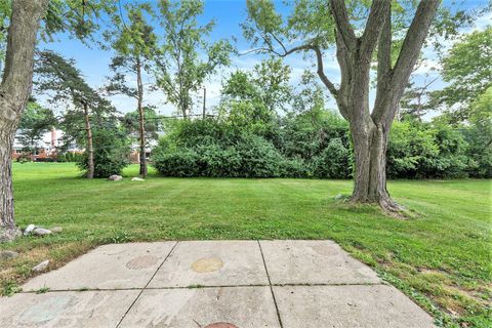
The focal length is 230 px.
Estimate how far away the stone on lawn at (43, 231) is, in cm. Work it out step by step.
Edge pixels: (32, 230), (52, 232)
Real span ≈ 28.0 cm
Apparent span = sqrt((52 - 32)^2 + (232 - 230)^2) = 20 px
Depth = focal length * real span / apparent span = 230 * 28.0 / 20 = 322.0 cm
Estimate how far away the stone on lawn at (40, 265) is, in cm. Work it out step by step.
Edge pixels: (32, 271), (49, 260)
Real span ≈ 20.0 cm
Apparent span = sqrt((49 - 32)^2 + (271 - 260)^2) = 20 px
Depth = focal length * real span / apparent span = 230 * 20.0 / 20 = 230.0 cm
